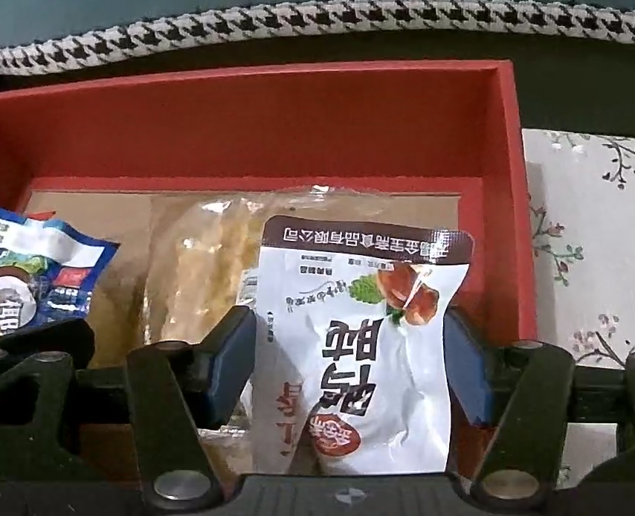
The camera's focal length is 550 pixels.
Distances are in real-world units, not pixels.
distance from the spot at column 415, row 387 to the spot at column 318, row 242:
4.6 centimetres
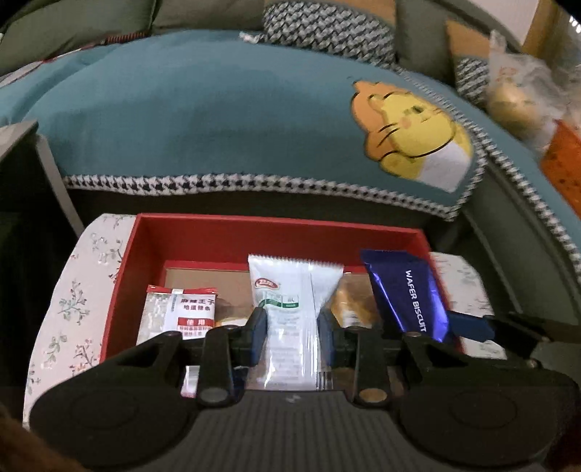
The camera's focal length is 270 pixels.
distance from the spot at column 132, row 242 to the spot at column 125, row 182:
16.0 centimetres
